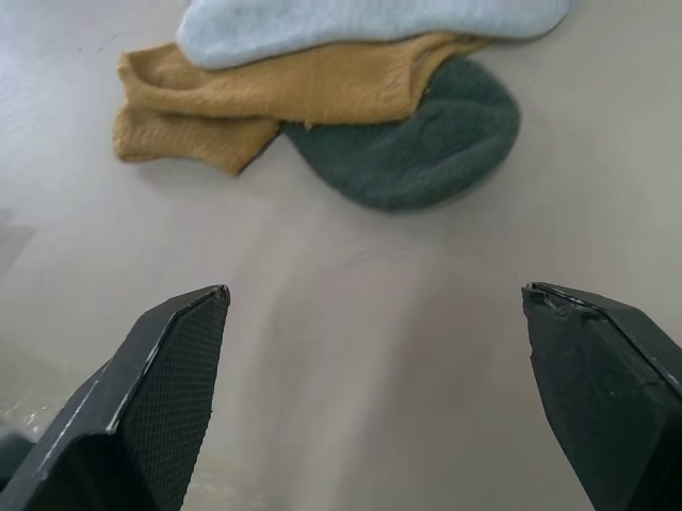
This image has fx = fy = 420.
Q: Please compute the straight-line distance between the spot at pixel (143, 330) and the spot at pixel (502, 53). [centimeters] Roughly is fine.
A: I'd say 18 cm.
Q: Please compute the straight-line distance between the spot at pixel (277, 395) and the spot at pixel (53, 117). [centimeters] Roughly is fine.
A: I'd say 22 cm.
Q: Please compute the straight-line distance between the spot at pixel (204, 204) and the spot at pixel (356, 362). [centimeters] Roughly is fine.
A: I'd say 10 cm.
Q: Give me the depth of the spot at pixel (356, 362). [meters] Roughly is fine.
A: Approximately 0.13 m.
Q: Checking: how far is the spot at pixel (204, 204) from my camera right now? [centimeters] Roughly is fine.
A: Around 18 cm.
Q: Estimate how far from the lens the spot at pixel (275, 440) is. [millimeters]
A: Roughly 122 mm from the viewpoint.
